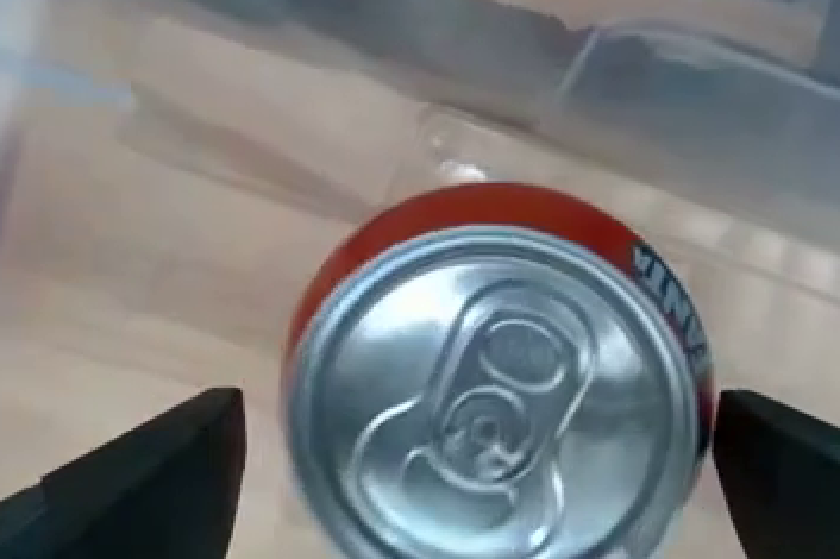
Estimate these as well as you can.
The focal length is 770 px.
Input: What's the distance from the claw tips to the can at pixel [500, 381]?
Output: 1.3cm
